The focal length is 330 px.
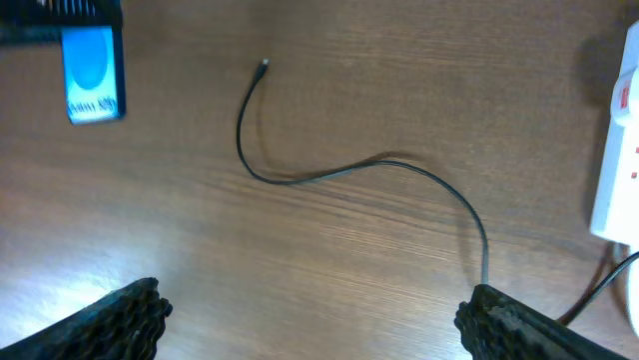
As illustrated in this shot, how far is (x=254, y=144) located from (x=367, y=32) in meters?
0.18

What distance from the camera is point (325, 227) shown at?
14.35 inches

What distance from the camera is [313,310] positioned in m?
0.36

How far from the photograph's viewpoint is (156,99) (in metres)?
0.42

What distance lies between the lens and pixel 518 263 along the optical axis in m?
0.32

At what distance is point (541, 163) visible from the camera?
32.4 centimetres

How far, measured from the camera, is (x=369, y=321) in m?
0.35

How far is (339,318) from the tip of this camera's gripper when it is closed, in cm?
28.8

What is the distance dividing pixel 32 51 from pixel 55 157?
0.536ft

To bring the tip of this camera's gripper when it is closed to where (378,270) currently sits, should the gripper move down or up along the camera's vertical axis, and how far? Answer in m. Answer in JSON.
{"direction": "down", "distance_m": 0.064}

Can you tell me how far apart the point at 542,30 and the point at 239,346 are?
479 millimetres

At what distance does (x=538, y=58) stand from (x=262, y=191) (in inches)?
12.91

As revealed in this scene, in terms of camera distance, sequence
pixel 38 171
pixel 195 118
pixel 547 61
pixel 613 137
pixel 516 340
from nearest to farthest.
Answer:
pixel 516 340 < pixel 613 137 < pixel 547 61 < pixel 195 118 < pixel 38 171

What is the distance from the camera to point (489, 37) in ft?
1.12

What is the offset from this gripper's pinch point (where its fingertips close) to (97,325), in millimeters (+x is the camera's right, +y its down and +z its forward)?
(-47, -4, -26)

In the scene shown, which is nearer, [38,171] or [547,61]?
[547,61]

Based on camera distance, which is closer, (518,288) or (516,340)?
(516,340)

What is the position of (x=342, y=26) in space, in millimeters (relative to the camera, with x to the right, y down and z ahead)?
(31, -177, 375)

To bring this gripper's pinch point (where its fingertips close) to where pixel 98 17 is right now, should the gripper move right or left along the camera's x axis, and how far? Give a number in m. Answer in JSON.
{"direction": "left", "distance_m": 0.158}

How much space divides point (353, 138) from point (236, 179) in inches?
5.83

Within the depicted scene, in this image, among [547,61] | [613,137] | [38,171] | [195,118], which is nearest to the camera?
[613,137]

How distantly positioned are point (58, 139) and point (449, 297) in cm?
54.1

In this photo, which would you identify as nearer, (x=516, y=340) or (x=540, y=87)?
(x=516, y=340)

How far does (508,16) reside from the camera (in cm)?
33.9

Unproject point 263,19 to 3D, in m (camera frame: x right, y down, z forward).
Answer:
(-0.066, -0.196, 0.396)

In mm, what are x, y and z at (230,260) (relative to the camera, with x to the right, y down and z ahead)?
(-103, 97, 386)

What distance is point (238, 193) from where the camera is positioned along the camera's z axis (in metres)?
0.39
